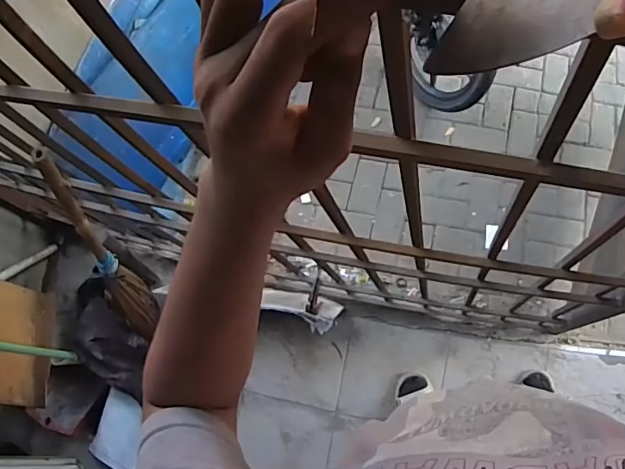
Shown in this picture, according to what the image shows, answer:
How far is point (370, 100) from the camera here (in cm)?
191.8

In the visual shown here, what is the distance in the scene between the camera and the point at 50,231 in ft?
5.514

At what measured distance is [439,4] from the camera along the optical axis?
21.6 cm

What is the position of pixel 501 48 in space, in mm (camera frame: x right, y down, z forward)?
(69, -70, 181)

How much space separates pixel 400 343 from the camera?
58.63 inches

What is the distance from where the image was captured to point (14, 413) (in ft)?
4.841

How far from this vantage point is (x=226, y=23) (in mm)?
219

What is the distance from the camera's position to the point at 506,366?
1405 mm

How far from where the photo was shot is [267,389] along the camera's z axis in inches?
59.15

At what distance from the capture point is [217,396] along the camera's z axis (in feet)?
1.349
